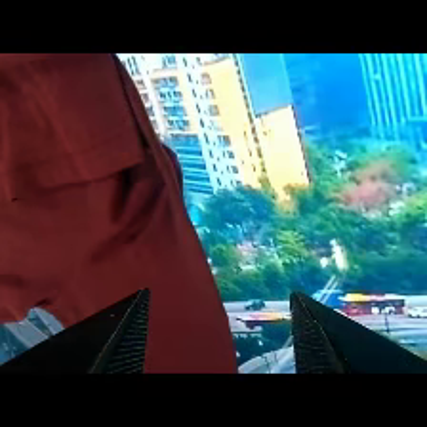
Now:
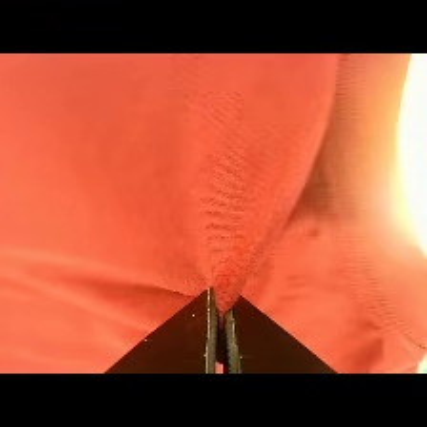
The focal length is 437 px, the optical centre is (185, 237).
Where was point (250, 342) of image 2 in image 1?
on the gripper
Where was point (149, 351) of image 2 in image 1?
on the gripper
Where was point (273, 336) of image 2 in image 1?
on the gripper
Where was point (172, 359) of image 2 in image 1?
on the gripper
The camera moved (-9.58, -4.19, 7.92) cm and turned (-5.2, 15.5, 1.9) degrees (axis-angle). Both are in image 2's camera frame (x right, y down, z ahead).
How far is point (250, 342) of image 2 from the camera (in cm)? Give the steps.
In image 1: it moves with the camera, so can't triangulate
Depth ~ 11.6 cm
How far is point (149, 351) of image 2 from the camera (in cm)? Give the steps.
In image 1: it moves with the camera, so can't triangulate
Depth ~ 10.8 cm
